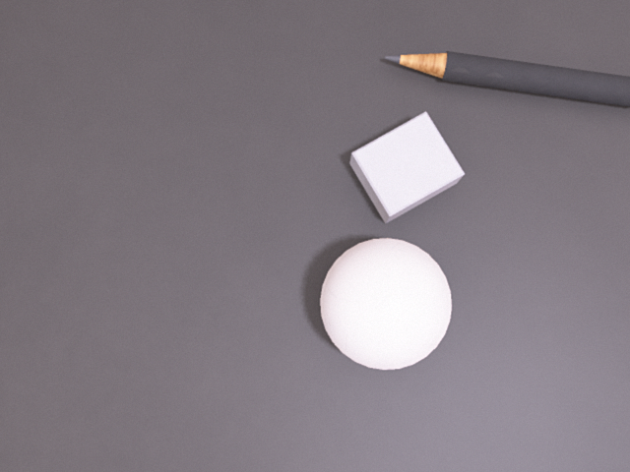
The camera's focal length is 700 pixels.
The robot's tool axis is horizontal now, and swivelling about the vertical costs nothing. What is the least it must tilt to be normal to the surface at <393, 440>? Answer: 90 deg.
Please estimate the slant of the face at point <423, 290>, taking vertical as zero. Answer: 60 deg.
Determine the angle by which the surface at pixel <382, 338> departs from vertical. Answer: 55 deg.
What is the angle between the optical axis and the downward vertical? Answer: 8 deg.
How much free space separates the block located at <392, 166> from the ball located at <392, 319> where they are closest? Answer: 9 millimeters.
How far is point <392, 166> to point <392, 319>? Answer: 59 millimeters.
